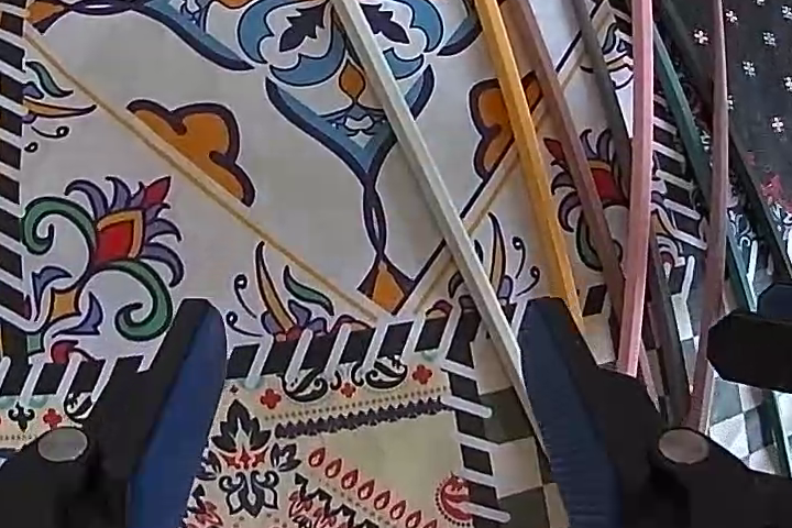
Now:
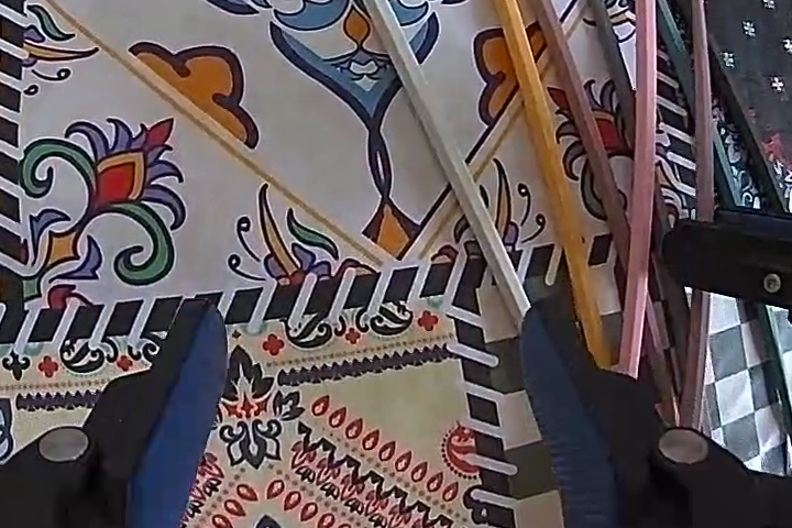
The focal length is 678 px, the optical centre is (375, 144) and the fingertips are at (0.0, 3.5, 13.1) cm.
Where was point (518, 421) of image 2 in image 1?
[511, 470]
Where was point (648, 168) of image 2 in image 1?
[643, 217]
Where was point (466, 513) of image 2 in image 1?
out of view
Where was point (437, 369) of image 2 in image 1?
[431, 421]
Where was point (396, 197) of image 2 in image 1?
[391, 253]
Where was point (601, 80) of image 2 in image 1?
[597, 129]
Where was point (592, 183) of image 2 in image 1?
[588, 234]
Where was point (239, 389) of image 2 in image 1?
[237, 442]
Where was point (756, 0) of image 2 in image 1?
[756, 38]
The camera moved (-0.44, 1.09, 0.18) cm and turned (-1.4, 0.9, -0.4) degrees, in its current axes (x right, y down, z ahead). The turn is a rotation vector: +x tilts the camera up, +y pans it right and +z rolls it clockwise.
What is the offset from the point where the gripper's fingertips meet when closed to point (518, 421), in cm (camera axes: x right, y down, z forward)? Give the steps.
In image 1: (511, 470)
Lens distortion: too large to triangulate
Depth ≈ 16.7 cm
Right of the camera ≈ 3.8 cm
Down from the camera ≈ 7.4 cm
From the fingertips = (right, down, depth) - fingertips = (3.8, 7.4, 16.7) - (0.0, 3.5, 13.1) = (3.8, 3.9, 3.6) cm
Would the fingertips close on that exact spot? no
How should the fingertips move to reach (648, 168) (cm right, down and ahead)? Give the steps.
In image 1: (643, 217)
Lens distortion: too large to triangulate
Depth ≈ 19.1 cm
Right of the camera ≈ 8.2 cm
Down from the camera ≈ 0.7 cm
From the fingertips = (right, down, depth) - fingertips = (8.2, 0.7, 19.1) - (0.0, 3.5, 13.1) = (8.2, -2.8, 6.0) cm
Would the fingertips close on that exact spot? no
